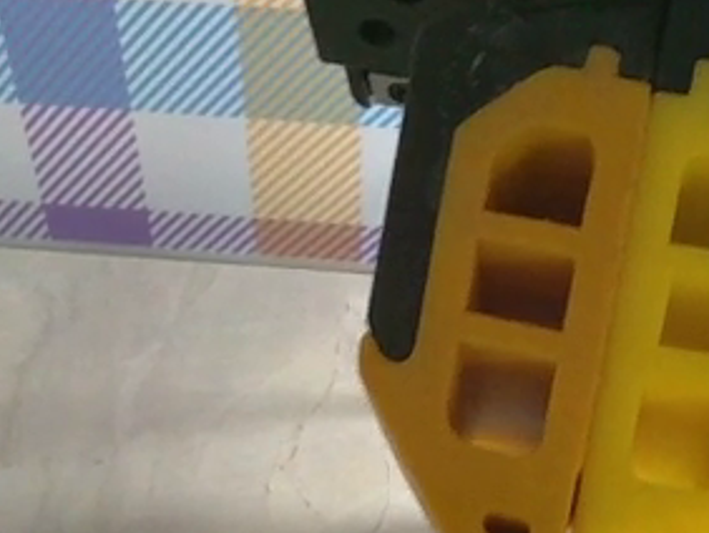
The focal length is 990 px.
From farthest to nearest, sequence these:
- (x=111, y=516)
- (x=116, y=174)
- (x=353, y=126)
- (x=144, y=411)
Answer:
(x=116, y=174) → (x=353, y=126) → (x=144, y=411) → (x=111, y=516)

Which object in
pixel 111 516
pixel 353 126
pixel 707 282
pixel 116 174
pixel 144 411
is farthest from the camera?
pixel 116 174

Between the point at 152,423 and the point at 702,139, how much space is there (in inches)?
21.42

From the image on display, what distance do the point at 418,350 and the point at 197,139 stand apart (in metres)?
0.702

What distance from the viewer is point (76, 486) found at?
1.863 ft

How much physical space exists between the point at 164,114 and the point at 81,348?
205 mm

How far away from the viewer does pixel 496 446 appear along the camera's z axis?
101mm

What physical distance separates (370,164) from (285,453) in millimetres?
273

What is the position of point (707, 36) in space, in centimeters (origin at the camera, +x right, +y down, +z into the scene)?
(3.7, -2.4, 10.0)

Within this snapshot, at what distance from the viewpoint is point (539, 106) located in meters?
0.103

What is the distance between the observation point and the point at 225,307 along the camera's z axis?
0.699 m

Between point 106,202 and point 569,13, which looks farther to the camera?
point 106,202

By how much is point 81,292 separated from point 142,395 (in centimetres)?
12.3

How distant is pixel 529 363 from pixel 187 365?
0.567 meters

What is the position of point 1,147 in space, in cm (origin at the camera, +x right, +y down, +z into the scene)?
(-27.8, -9.4, 81.7)

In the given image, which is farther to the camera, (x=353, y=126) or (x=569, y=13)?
(x=353, y=126)

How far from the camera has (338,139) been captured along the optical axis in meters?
0.768

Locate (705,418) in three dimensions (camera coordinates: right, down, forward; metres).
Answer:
(0.036, 0.016, 0.098)

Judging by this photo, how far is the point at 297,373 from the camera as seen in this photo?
64.2cm

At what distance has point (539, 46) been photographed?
0.105 metres

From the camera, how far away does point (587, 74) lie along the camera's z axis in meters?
0.103

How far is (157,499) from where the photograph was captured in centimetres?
55.9

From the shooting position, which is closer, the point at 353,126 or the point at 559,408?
the point at 559,408
